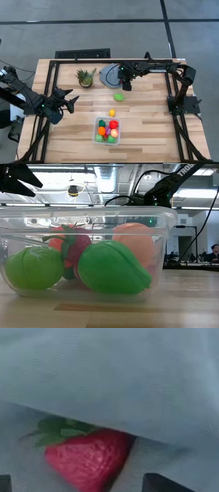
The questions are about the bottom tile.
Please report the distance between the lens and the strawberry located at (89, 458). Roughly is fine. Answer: 5 inches
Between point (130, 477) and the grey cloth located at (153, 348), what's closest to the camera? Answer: The grey cloth located at (153, 348)
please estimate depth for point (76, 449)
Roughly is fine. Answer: 5 inches
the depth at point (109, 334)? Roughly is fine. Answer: 4 inches
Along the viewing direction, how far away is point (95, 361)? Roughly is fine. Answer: 4 inches
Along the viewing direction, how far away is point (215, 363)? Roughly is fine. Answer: 4 inches
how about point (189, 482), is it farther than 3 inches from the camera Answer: Yes
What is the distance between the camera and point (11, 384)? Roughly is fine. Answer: 4 inches
